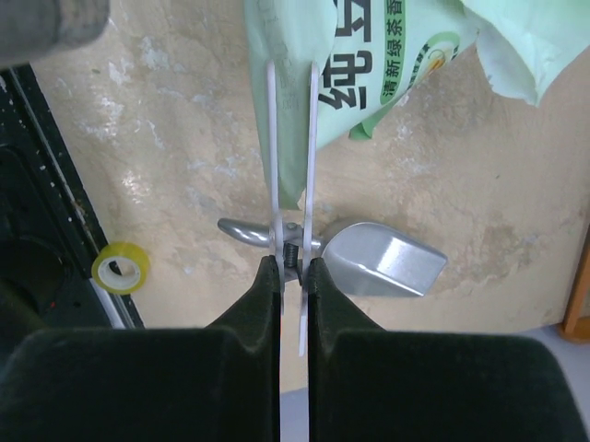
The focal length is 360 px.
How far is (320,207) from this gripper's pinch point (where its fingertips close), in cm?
20.9

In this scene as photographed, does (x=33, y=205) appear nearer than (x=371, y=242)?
Yes

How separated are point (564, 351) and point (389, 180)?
13.10 inches

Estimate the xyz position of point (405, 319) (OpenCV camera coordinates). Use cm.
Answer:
(12.8, 11.6, 44.5)

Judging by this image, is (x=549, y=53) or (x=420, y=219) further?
(x=420, y=219)

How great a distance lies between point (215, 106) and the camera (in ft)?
0.972

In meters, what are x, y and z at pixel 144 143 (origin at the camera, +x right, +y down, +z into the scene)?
(-0.130, -0.069, 0.299)

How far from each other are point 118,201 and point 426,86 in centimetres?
29.1

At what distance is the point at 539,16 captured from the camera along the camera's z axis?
0.682 feet

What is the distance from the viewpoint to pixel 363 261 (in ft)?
1.268

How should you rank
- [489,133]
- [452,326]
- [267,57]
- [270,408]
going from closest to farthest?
[270,408] → [267,57] → [489,133] → [452,326]

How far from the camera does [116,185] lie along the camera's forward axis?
310 millimetres

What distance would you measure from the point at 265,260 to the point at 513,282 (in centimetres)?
42.4

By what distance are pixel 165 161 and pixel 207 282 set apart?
0.130 meters

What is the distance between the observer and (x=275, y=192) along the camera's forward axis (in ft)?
0.484

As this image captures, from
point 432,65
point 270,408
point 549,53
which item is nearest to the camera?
point 270,408

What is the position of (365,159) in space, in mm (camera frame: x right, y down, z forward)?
(61, -62, 341)

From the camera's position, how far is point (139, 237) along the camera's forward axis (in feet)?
1.099

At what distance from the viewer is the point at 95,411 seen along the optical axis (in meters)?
0.031

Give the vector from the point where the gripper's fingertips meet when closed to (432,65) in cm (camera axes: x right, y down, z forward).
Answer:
(7.4, -10.5, 5.0)

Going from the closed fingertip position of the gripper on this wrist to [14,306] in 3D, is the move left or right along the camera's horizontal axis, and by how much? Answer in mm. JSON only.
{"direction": "left", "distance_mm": 174}

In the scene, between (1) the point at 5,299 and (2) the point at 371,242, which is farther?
(2) the point at 371,242

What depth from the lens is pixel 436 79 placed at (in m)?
0.319

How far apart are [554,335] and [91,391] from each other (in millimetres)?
606

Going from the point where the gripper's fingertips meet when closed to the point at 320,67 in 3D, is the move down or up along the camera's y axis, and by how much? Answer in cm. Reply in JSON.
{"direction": "up", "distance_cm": 7.8}

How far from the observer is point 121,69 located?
0.272 meters

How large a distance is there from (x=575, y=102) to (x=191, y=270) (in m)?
0.416
